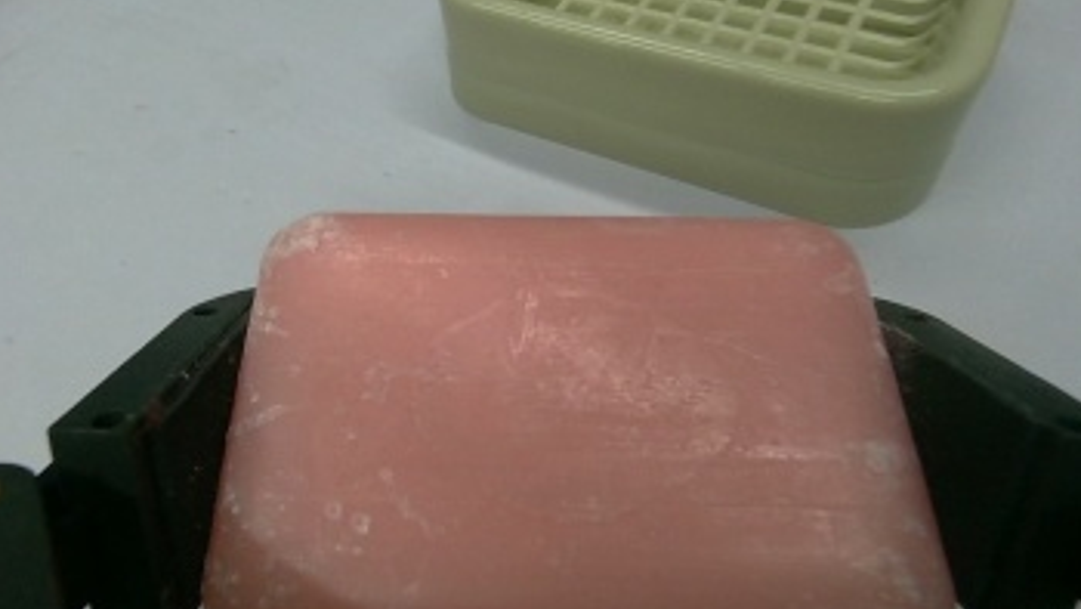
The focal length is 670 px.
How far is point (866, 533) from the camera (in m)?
0.063
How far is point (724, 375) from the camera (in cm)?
7.0
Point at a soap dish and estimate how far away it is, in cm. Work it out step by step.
Position in the image: (761, 63)
Edges: (452, 78), (983, 78)
Span in pixels = 983 - 452 = 531 px
Physical span ≈ 11.4 cm
Distance = focal length * physical span / span in pixels = 670 * 11.4 / 531 = 14.4 cm
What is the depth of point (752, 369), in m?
0.070
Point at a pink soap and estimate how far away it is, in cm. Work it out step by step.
Position in the image: (572, 474)
Edges: (230, 443), (909, 443)
Span in pixels = 909 - 230 = 679 px
Physical span ≈ 6.9 cm
Distance = focal length * physical span / span in pixels = 670 * 6.9 / 679 = 6.8 cm
